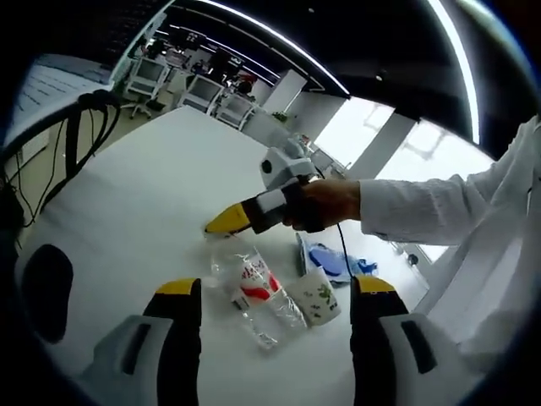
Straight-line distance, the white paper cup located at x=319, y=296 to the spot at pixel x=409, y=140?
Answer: Straight line: 340.4 centimetres.
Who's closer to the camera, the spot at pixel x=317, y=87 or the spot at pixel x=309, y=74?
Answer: Pretty sure it's the spot at pixel x=309, y=74.
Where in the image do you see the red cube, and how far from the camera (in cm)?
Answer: I don't see any red cube in this image.
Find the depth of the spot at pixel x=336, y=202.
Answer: Maybe 25.0 centimetres.
